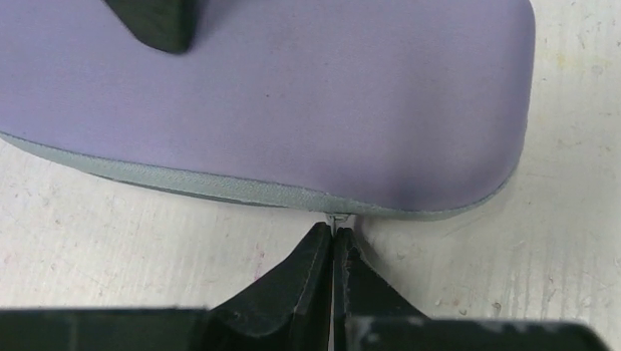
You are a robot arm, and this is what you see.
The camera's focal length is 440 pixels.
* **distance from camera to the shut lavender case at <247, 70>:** 0.12 metres
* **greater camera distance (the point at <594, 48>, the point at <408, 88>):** the point at <594, 48>
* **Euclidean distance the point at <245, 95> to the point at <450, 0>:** 0.06 metres
